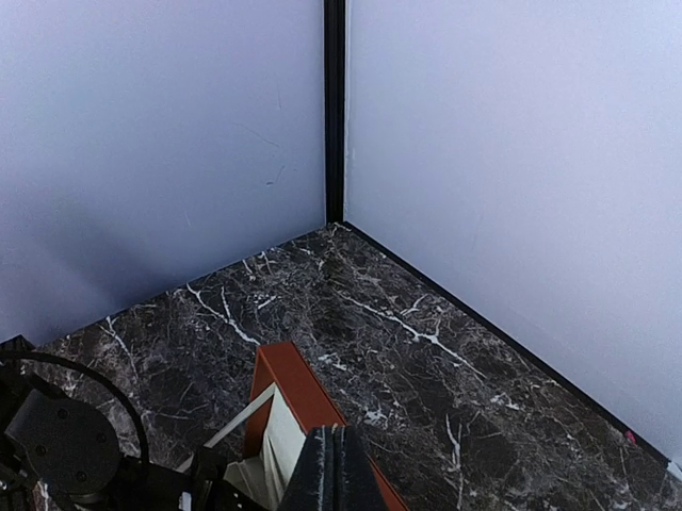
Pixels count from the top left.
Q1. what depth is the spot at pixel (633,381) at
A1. Roughly 36.7 cm.

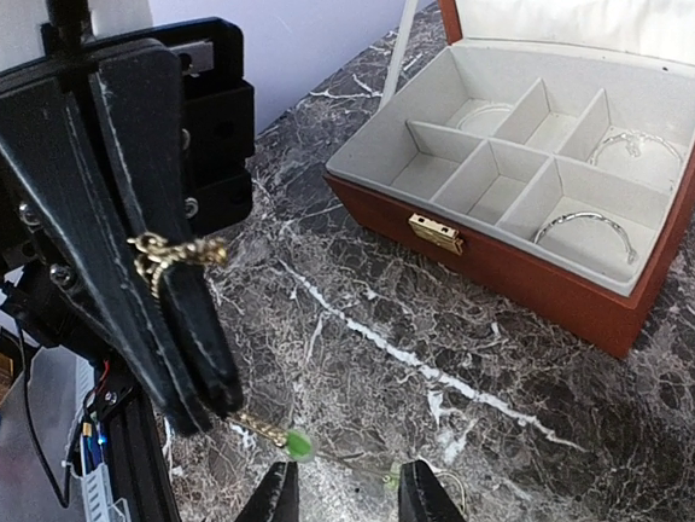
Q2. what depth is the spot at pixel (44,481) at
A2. Roughly 35.5 cm.

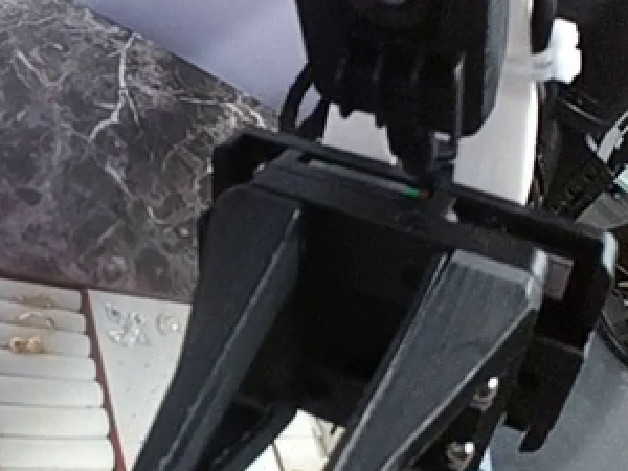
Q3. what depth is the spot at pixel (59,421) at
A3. Roughly 29.3 cm.

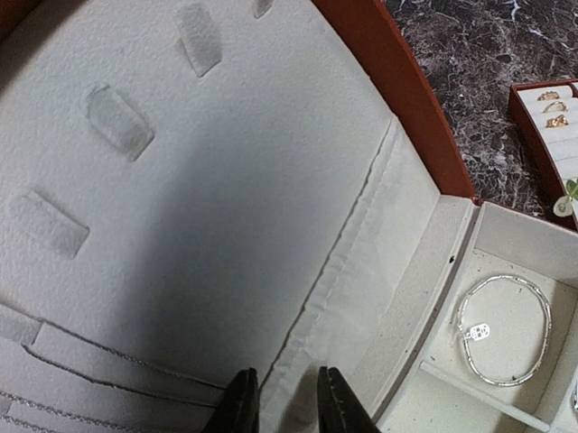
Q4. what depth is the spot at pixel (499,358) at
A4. Roughly 13.7 cm.

